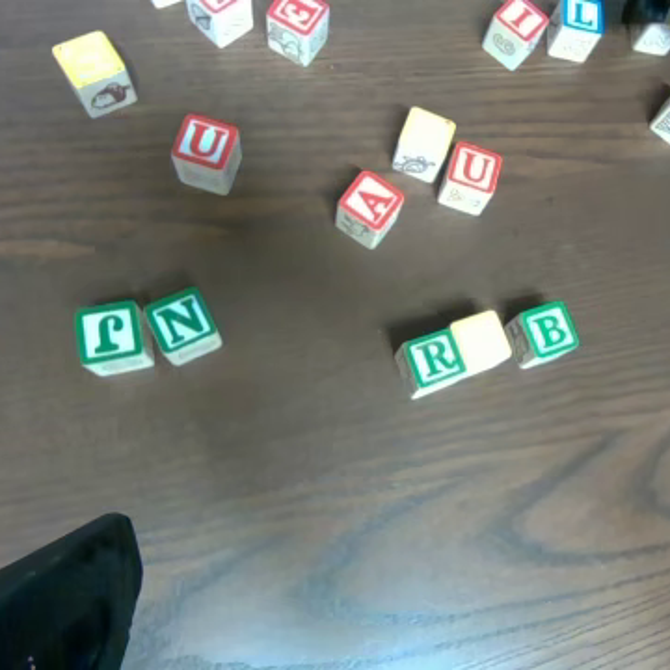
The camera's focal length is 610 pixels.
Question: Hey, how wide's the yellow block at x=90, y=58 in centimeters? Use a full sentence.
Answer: The real width of the yellow block at x=90, y=58 is roughly 3.0 centimetres.

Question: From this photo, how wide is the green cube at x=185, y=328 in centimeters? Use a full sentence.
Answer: To fit around the green cube at x=185, y=328, the fingers should spread 2.9 centimetres.

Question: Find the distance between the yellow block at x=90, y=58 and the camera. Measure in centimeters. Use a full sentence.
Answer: The range from the camera to the yellow block at x=90, y=58 is 34.1 centimetres.

